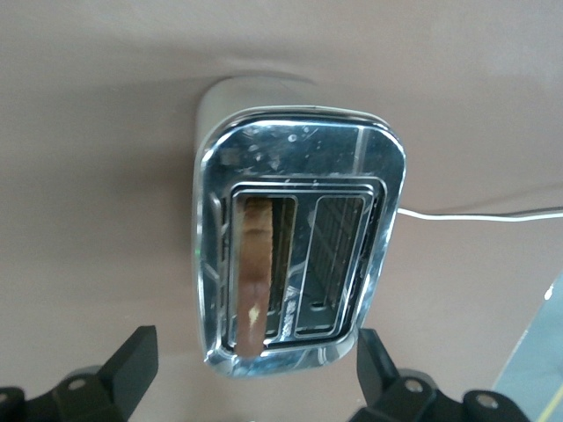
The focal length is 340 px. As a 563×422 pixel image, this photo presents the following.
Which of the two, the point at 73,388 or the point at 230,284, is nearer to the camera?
the point at 73,388

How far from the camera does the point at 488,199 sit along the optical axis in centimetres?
52.0

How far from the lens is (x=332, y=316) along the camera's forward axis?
1.061 ft

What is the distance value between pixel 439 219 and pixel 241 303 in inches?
15.22

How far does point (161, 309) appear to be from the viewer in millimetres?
484

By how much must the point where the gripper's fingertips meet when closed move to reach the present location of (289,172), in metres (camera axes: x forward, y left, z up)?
(0.064, -0.015, 0.086)

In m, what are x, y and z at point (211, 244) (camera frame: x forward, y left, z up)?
(0.243, 0.051, -0.023)

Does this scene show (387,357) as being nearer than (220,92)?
Yes

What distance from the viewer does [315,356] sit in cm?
32.4

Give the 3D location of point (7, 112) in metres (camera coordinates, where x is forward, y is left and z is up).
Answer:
(0.335, 0.274, 0.099)

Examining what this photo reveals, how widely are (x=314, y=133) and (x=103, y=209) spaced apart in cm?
29.8

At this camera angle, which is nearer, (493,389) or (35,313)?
(35,313)

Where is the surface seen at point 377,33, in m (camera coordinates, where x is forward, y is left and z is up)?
(0.376, -0.104, 0.199)

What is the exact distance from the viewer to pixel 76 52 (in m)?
0.324

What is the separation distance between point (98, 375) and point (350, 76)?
0.376 meters

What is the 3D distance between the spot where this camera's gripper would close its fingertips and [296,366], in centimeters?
18.3

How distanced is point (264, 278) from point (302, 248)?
0.045 m

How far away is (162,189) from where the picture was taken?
1.327 feet

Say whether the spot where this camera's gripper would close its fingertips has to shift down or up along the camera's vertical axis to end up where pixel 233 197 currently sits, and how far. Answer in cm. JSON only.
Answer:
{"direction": "up", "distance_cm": 7.0}

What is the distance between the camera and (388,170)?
24.2 cm

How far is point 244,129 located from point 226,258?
9.5cm

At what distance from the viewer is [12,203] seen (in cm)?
37.5

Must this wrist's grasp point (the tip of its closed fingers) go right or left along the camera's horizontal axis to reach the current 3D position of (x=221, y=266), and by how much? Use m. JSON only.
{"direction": "left", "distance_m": 0.035}

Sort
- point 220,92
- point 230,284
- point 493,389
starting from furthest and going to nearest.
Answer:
point 493,389 → point 220,92 → point 230,284

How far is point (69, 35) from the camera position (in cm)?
31.8

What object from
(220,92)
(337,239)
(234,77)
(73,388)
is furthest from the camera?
(234,77)

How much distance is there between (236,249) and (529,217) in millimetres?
533
